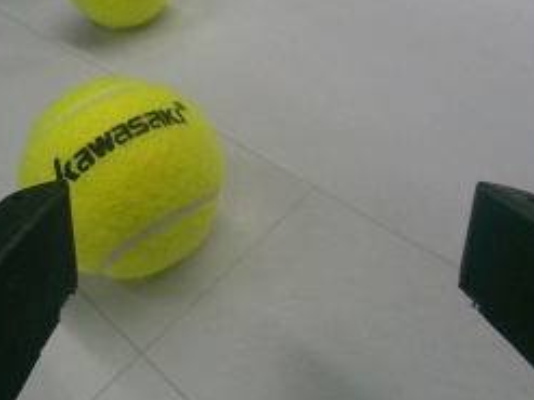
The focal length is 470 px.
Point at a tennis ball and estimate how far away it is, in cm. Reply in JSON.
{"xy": [122, 139], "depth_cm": 13.4}
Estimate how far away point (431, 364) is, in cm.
14.2
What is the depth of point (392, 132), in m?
0.211
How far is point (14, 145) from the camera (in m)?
0.233
